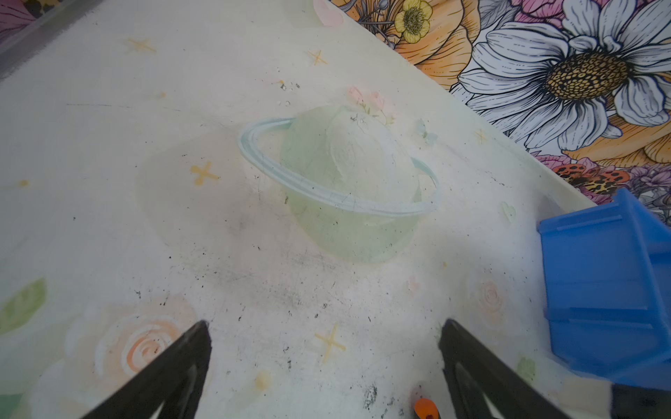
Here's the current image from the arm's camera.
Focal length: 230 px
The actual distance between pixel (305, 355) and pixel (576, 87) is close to 22.5 inches.
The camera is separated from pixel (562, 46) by 14.1 inches.
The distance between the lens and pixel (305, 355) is 8.1 inches.
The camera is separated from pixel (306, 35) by 13.2 inches.
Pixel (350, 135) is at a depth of 12.2 inches.
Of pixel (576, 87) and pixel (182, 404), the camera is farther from pixel (576, 87).
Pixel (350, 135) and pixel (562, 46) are 14.2 inches apart.
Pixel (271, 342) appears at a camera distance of 7.8 inches.
